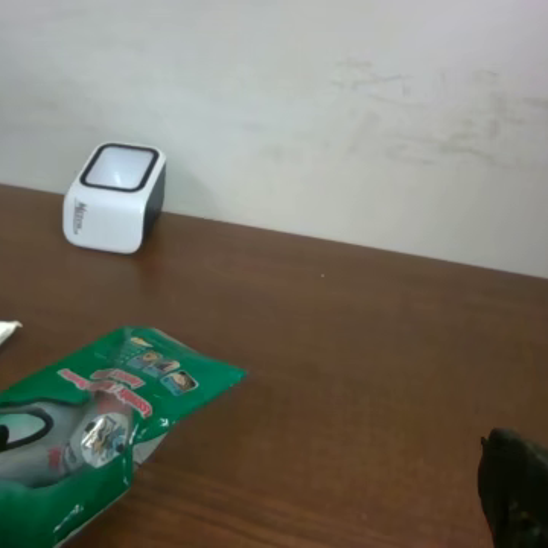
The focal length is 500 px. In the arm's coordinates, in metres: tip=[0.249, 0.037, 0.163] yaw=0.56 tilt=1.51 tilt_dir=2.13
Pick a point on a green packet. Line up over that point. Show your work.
Green packet: pixel (81, 420)
Going straight down, the gripper lands: below the image
Offset right in the image ≈ -0.074 m
Offset up in the image ≈ 0.147 m
Image right, in the arm's axes = (cos(yaw), sin(yaw)) = (cos(0.56), sin(0.56)) = (0.847, 0.531)
Image up, in the arm's axes = (-sin(yaw), cos(yaw)) = (-0.531, 0.847)
Move = offset right * image right + offset up * image up = -0.074 * (0.847, 0.531) + 0.147 * (-0.531, 0.847) = (-0.141, 0.085) m
New position = tip + move = (0.249, 0.037) + (-0.141, 0.085) = (0.108, 0.122) m
Distance to move = sqrt((-0.141)^2 + 0.085^2) = 0.165 m
Already lined up (within 0.02 m)? 0.165 >= 0.02, so no
